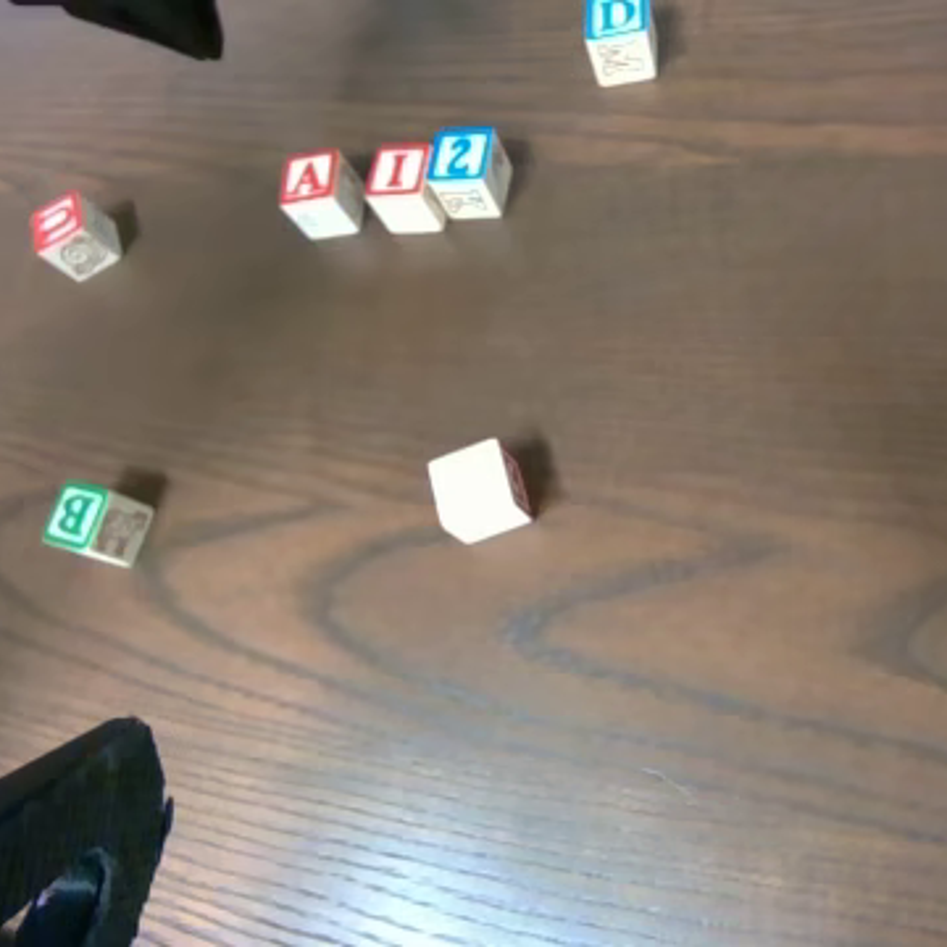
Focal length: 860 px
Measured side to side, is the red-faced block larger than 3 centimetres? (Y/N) Y
